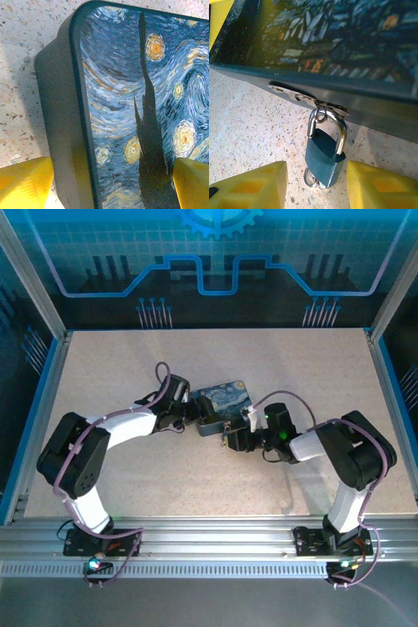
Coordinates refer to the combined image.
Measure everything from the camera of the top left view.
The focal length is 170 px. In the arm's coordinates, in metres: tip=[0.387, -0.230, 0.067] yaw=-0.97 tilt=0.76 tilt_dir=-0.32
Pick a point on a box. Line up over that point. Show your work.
Box: pixel (62, 130)
Where the gripper would land: (112, 166)
Gap right in the picture ≈ -0.024 m
Gap up in the picture ≈ 0.021 m
Picture right, in the arm's axes = (cos(yaw), sin(yaw)) = (cos(-0.97), sin(-0.97)) = (0.565, -0.825)
Picture up, in the arm's axes = (-sin(yaw), cos(yaw)) = (0.825, 0.565)
Move = gap right · picture right + gap up · picture up = -0.024 · (0.565, -0.825) + 0.021 · (0.825, 0.565) = (0.004, 0.032) m
New position = tip + move = (0.387, -0.230) + (0.004, 0.032) = (0.391, -0.198) m
Distance to move = √(0.004² + 0.032²) = 0.032 m
Lined up before the move (within 0.02 m)? 0.032 ≥ 0.02, so no
